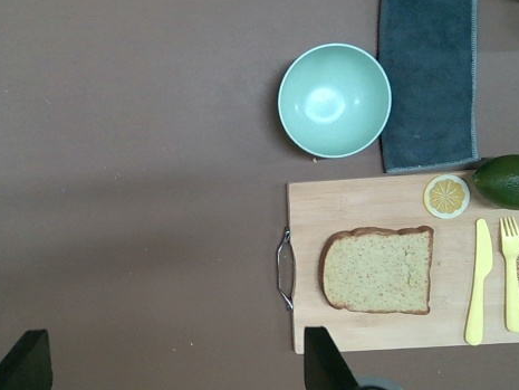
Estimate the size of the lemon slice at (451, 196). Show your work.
Physical size ≈ 5.9 cm
Edges: (423, 196), (469, 196)
Apparent size = 469 − 423 = 46 px
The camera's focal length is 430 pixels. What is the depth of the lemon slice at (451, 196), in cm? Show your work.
Distance from the camera = focal length × physical size ÷ apparent size = 430 × 5.9 ÷ 46 = 55.2 cm
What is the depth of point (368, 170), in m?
0.57
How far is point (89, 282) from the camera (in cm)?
59.3
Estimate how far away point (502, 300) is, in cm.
57.5
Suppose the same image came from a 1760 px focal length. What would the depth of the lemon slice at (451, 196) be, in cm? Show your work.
Distance from the camera = focal length × physical size ÷ apparent size = 1760 × 5.9 ÷ 46 = 225.7 cm
